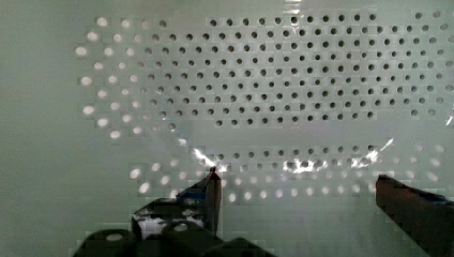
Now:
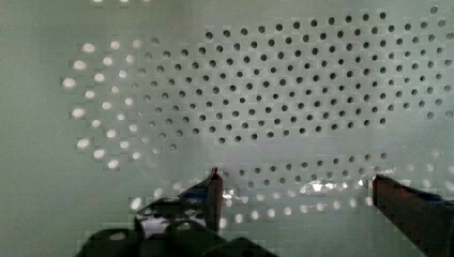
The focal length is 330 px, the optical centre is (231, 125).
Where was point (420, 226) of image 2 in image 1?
on the gripper
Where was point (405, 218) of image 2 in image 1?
on the gripper
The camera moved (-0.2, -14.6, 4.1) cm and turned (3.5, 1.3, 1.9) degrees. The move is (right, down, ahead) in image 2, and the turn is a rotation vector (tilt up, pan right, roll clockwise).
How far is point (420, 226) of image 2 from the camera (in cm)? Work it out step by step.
In image 1: it moves with the camera, so can't triangulate
Estimated depth ≈ 13.3 cm
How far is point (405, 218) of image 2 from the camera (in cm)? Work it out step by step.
In image 1: it moves with the camera, so can't triangulate
Estimated depth ≈ 14.4 cm
